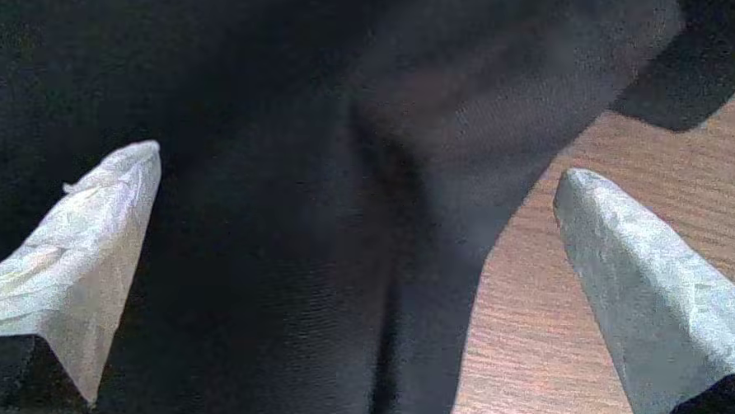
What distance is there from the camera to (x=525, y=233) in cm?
28.4

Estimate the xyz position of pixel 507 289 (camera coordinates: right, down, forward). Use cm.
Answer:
(7.4, 4.3, 29.3)

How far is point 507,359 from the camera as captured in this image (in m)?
0.306

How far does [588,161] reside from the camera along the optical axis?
0.907 feet

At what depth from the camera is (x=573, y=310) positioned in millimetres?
295

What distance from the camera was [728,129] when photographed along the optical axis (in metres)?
0.272

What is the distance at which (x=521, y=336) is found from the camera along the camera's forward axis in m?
0.301

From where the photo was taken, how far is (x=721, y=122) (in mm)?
272

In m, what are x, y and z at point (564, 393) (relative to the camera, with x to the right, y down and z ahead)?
(0.108, 0.103, 0.309)

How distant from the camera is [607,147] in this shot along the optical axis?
275mm

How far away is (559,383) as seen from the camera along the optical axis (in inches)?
12.09

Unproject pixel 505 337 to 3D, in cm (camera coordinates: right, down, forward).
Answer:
(7.5, 7.1, 30.2)
